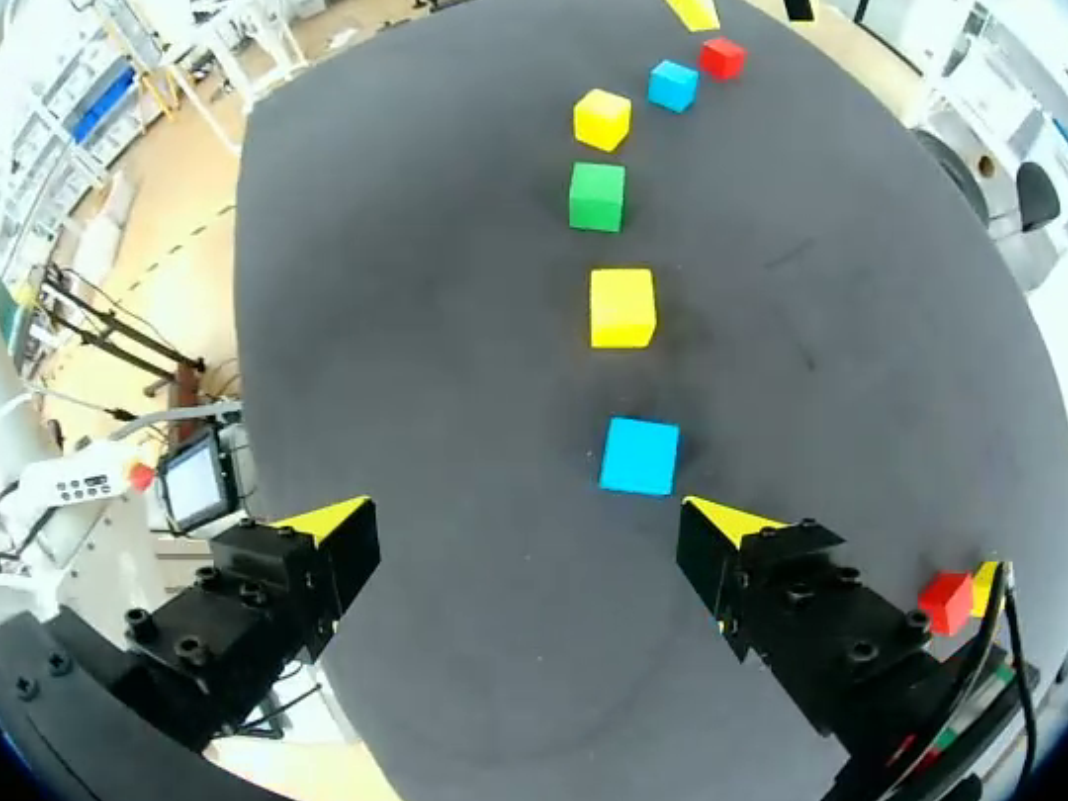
**A scan reads the image's pixels row by row starting from the bottom. Which does it reach first, the red cube located at x=720, y=60 or the free blue cube located at x=637, y=465?**
the free blue cube

**If the hand sits mid-frame, which side of it, right or left, has less room to spare because of the red cube located at x=720, y=60?**
right

**If a sensor reports each object's distance from the lens in meters, which reading would be lower, the free blue cube located at x=637, y=465 or the red cube located at x=720, y=60?**
the free blue cube

